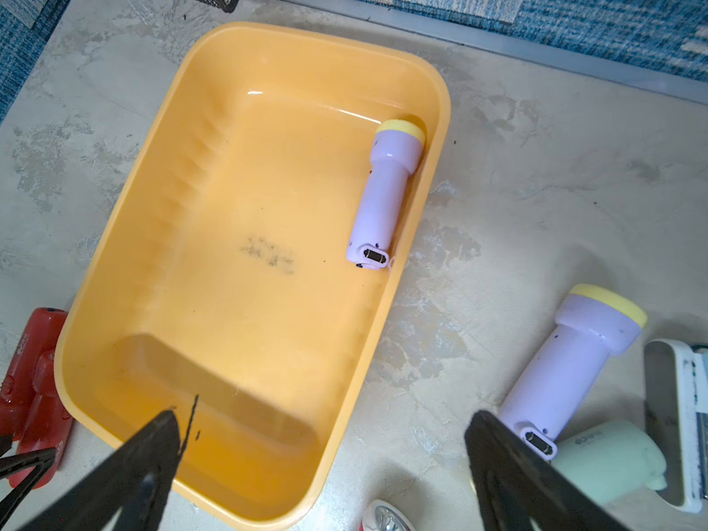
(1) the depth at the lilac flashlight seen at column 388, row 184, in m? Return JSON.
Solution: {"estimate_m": 0.270}
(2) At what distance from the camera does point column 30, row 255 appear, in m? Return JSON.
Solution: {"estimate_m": 0.335}
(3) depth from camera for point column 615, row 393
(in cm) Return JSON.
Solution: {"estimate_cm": 25.9}
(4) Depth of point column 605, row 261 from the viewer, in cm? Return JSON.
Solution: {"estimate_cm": 27.5}
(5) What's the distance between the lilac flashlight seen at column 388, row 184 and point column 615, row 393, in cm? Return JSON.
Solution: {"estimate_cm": 23.9}
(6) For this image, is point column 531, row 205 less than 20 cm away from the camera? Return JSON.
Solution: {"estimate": false}
